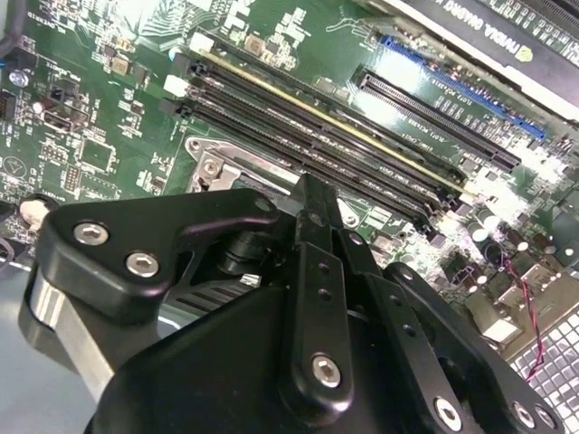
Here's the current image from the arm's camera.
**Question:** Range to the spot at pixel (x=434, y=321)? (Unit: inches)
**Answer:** 4.2 inches from the camera.

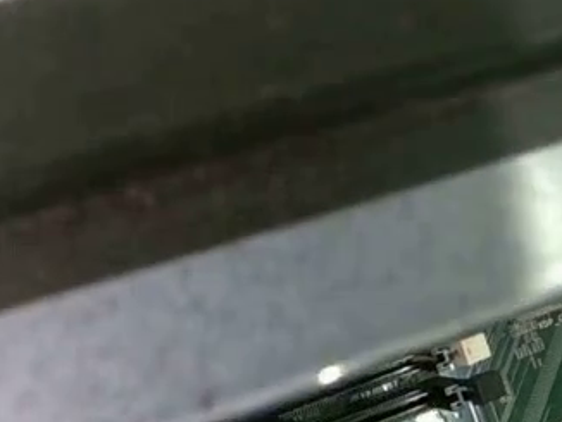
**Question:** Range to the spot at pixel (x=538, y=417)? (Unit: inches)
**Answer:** 7.6 inches from the camera.

